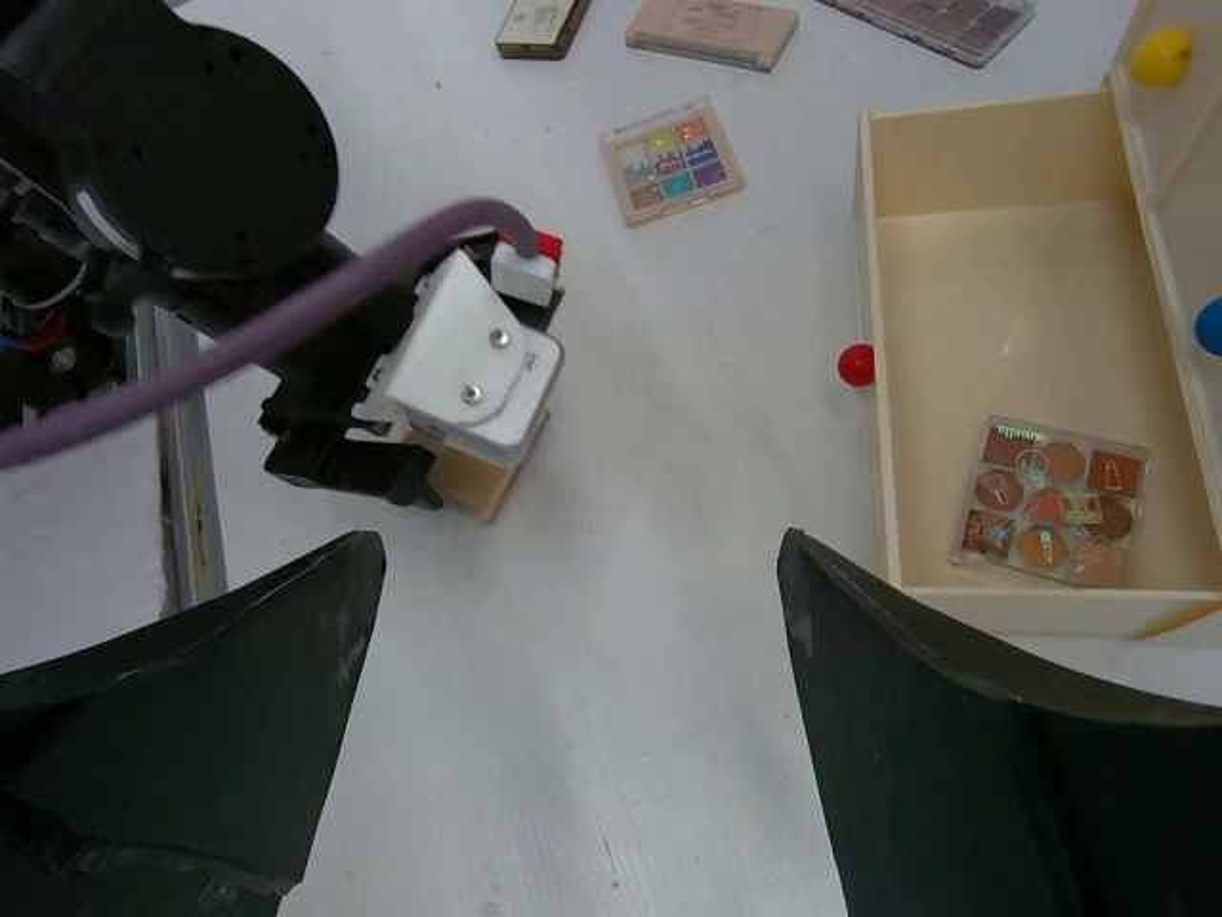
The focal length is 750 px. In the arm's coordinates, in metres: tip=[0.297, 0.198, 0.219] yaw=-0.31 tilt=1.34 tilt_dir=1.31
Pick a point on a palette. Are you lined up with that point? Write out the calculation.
Palette: at (1054, 505)
Going straight down, the gripper lands at: (687, 705)
Error right in the picture ≈ 0.163 m
Error up in the picture ≈ 0.077 m
Picture right, in the arm's axes = (cos(yaw), sin(yaw)) = (cos(-0.31), sin(-0.31)) = (0.952, -0.305)
Picture up, in the arm's axes = (-sin(yaw), cos(yaw)) = (0.305, 0.952)
Move = error right × picture right + error up × picture up = 0.163 × (0.952, -0.305) + 0.077 × (0.305, 0.952) = (0.179, 0.024) m
Goal = tip + move = (0.297, 0.198) + (0.179, 0.024) = (0.476, 0.222) m
Length of the move = √(0.179² + 0.024²) = 0.181 m
Lined up (within 0.02 m)? 0.181 ≥ 0.02, so no
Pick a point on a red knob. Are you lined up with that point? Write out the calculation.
Red knob: at (854, 363)
Going straight down, the gripper lands at: (687, 705)
Error right in the picture ≈ 0.085 m
Error up in the picture ≈ 0.135 m
Picture right, in the arm's axes = (cos(yaw), sin(yaw)) = (cos(-0.31), sin(-0.31)) = (0.952, -0.305)
Picture up, in the arm's axes = (-sin(yaw), cos(yaw)) = (0.305, 0.952)
Move = error right × picture right + error up × picture up = 0.085 × (0.952, -0.305) + 0.135 × (0.305, 0.952) = (0.122, 0.103) m
Goal = tip + move = (0.297, 0.198) + (0.122, 0.103) = (0.419, 0.301) m
Length of the move = √(0.122² + 0.103²) = 0.160 m
Lined up (within 0.02 m)? 0.160 ≥ 0.02, so no
